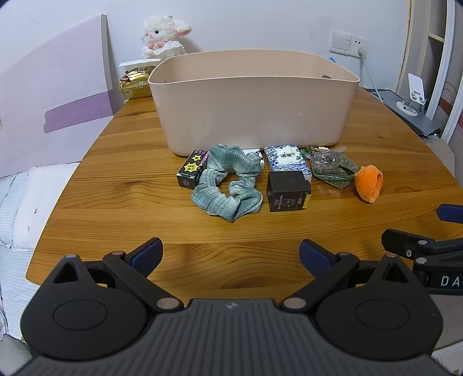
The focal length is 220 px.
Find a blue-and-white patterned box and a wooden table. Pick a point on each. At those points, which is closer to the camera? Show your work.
Blue-and-white patterned box: pixel (288, 159), depth ≈ 26.5 cm
Wooden table: pixel (145, 220), depth ≈ 23.1 cm
Comparison: 23.1 < 26.5
Closer: wooden table
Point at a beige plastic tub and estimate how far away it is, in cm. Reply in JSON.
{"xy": [252, 104], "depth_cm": 24.0}
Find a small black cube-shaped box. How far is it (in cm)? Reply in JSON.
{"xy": [289, 191], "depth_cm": 21.5}
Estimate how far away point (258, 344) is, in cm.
4.4
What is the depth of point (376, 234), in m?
0.205
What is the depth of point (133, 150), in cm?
33.2
